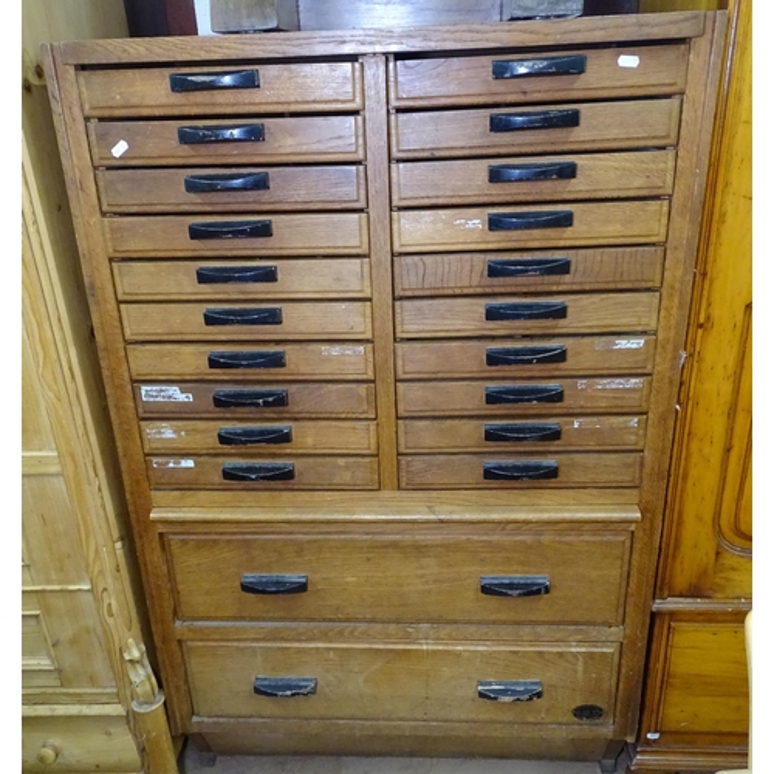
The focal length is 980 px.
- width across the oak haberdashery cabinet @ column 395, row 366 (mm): 896
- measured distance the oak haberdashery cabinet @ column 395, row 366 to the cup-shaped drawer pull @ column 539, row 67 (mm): 488
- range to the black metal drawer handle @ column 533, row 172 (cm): 141.8
